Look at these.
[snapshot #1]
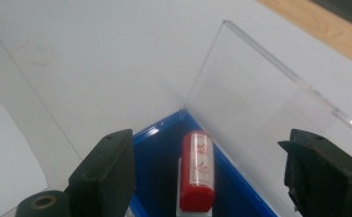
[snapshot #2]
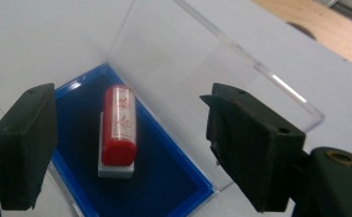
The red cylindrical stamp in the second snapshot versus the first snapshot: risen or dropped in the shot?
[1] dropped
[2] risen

[2]

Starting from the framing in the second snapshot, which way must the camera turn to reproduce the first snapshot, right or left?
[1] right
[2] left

[2]

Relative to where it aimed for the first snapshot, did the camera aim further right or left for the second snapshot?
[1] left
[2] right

[2]

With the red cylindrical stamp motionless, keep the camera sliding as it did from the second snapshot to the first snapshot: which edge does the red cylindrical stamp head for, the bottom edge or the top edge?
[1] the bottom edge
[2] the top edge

[1]

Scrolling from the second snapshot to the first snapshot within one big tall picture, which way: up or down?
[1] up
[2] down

[1]

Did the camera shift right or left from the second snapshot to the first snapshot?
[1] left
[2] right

[1]

